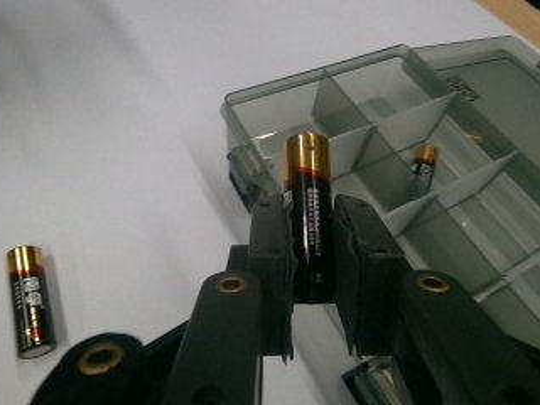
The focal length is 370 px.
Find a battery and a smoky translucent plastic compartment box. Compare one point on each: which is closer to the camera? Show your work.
Battery: at (32, 329), depth ≈ 15.3 cm
Smoky translucent plastic compartment box: at (520, 223), depth ≈ 21.4 cm
Compare the depths: 15.3 < 21.4
Closer to the camera: battery
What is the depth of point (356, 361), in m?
0.172
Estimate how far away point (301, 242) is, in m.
0.091
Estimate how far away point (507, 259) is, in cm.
20.7
